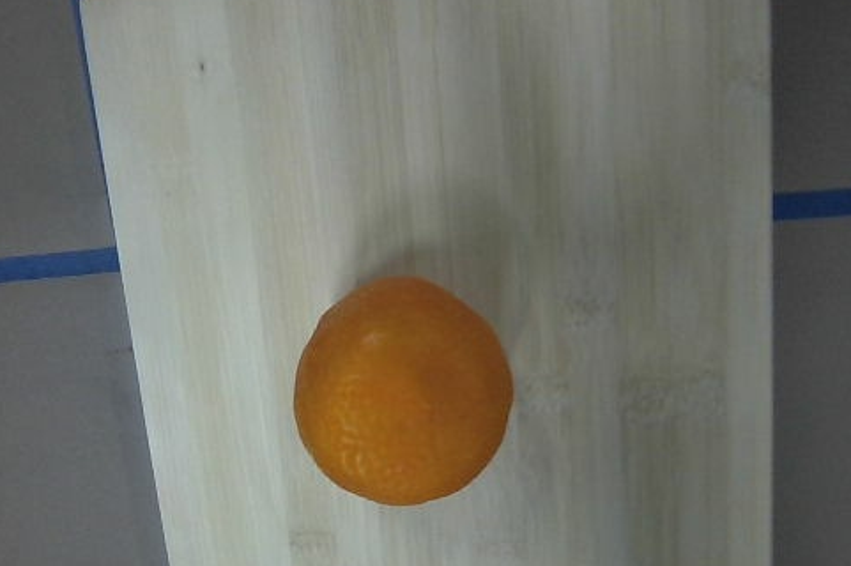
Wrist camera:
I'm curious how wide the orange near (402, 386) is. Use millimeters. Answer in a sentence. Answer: The real-world width of the orange near (402, 386) is close to 68 mm.
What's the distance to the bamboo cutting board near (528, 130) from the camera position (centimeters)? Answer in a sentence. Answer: The z-distance from the camera to the bamboo cutting board near (528, 130) is 29.0 cm.
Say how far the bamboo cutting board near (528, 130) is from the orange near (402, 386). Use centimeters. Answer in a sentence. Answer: The Euclidean distance from the bamboo cutting board near (528, 130) to the orange near (402, 386) measures 10.8 cm.
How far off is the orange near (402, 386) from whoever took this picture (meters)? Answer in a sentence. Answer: In this image, the depth of the orange near (402, 386) is roughly 0.243 m.
